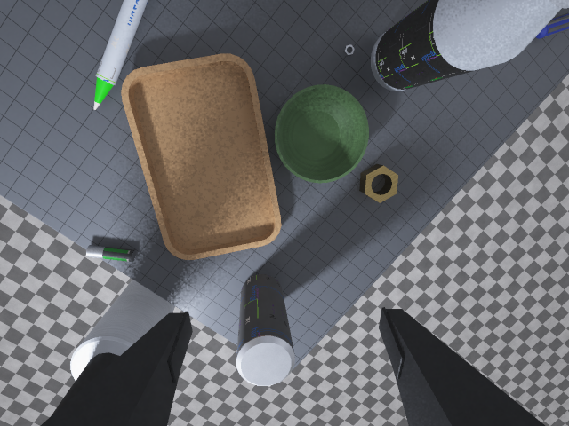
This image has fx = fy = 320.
Operator: Please give distance of the bottle located at (457,39) from the nut located at (388,185).
Robot: 18.7 centimetres
Operator: What's the camera's distance to the bottle located at (457,39)?
Robot: 21.5 centimetres
Operator: Quick one: depth of the nut located at (388,185)?
Robot: 38.1 centimetres
Operator: does the bowl located at (321,133) exceed 23 centimetres in distance from the camera
Return a boolean.
Robot: true
Operator: Say which is more distant from the camera: the battery located at (110,253) or the marker located at (118,47).
Robot: the battery
Operator: How big is the depth gap between the surface at (319,383) and the surface at (353,217)?
Robot: 104.0 centimetres
